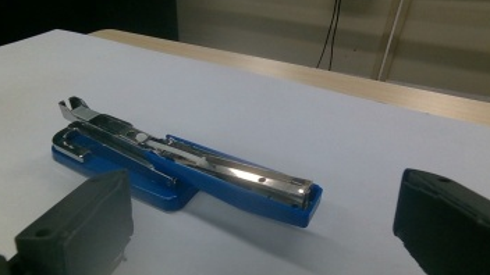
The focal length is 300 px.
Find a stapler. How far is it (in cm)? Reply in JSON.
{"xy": [184, 168], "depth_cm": 18.7}
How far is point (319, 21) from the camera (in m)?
1.254
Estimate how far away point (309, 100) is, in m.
0.313
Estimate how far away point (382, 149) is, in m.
0.246
